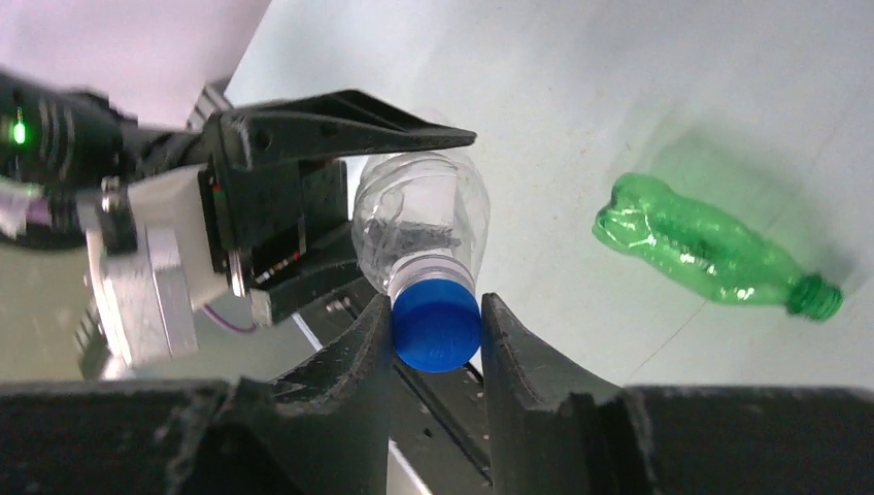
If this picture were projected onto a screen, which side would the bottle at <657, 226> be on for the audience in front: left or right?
Right.
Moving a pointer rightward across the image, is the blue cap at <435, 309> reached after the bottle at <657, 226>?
No.
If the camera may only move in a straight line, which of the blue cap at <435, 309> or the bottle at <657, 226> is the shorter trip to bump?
The blue cap.
